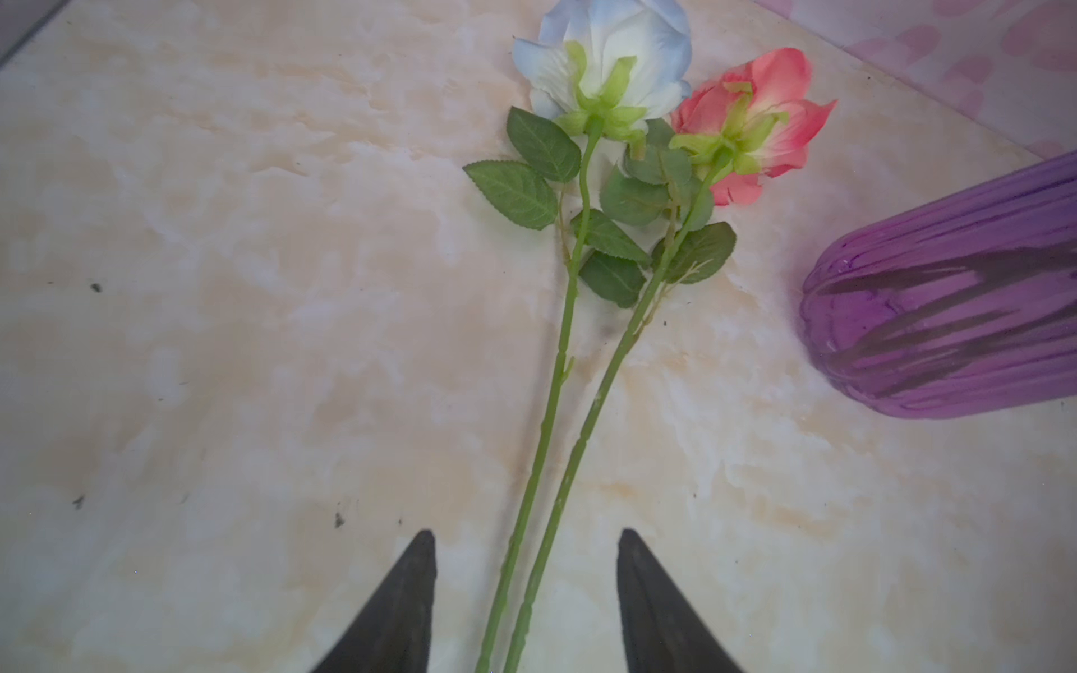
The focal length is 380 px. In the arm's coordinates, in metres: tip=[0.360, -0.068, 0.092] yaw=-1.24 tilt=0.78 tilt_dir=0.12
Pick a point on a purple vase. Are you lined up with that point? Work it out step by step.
Purple vase: at (944, 314)
Where the gripper would land if it went straight down: (483, 511)
Gap right in the image ≈ 0.192 m
Gap up in the image ≈ 0.077 m
Image right, in the arm's axes = (cos(yaw), sin(yaw)) = (cos(-1.24), sin(-1.24)) = (0.325, -0.946)
Image up, in the arm's axes = (-sin(yaw), cos(yaw)) = (0.946, 0.325)
Move = gap right × image right + gap up × image up = 0.192 × (0.325, -0.946) + 0.077 × (0.946, 0.325) = (0.135, -0.157) m
Goal = tip + move = (0.360, -0.068) + (0.135, -0.157) = (0.495, -0.225) m
Distance to move = √(0.135² + (-0.157)²) = 0.207 m
Lined up (within 0.02 m)? 0.207 ≥ 0.02, so no
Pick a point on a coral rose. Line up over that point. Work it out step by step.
Coral rose: at (763, 111)
Where the gripper would land if it went straight down: (483, 511)
Gap right in the image ≈ 0.148 m
Gap up in the image ≈ 0.196 m
Image right, in the arm's axes = (cos(yaw), sin(yaw)) = (cos(-1.24), sin(-1.24)) = (0.325, -0.946)
Image up, in the arm's axes = (-sin(yaw), cos(yaw)) = (0.946, 0.325)
Move = gap right × image right + gap up × image up = 0.148 × (0.325, -0.946) + 0.196 × (0.946, 0.325) = (0.234, -0.076) m
Goal = tip + move = (0.360, -0.068) + (0.234, -0.076) = (0.594, -0.144) m
Distance to move = √(0.234² + (-0.076)²) = 0.246 m
Already lined up (within 0.02 m)? 0.246 ≥ 0.02, so no
